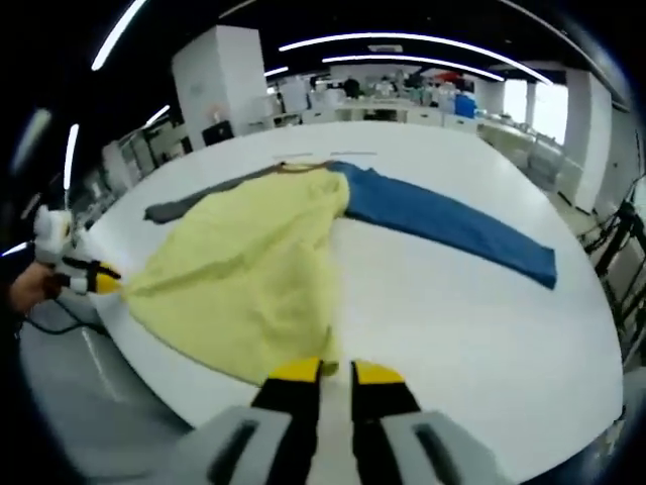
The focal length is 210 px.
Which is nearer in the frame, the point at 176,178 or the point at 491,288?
the point at 491,288

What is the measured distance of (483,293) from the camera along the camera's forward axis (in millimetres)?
159

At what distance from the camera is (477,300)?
0.156 m

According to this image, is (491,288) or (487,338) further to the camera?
(491,288)

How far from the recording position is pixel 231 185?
16.94 inches

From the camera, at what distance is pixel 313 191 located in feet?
0.984

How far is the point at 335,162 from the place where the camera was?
40.4 centimetres

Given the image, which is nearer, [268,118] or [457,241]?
[457,241]

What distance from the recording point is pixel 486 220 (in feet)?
0.776

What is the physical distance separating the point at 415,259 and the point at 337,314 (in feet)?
0.307

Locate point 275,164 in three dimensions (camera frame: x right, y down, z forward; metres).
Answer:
(-0.145, -0.243, 0.492)

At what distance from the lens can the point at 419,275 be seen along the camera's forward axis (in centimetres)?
18.5

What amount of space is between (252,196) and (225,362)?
0.871ft

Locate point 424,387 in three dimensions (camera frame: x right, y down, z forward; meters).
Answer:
(0.066, 0.091, 0.120)

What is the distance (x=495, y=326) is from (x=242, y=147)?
98.4 cm

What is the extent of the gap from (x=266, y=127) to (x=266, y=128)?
0.67 inches

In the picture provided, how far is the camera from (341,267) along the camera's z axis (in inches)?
8.06
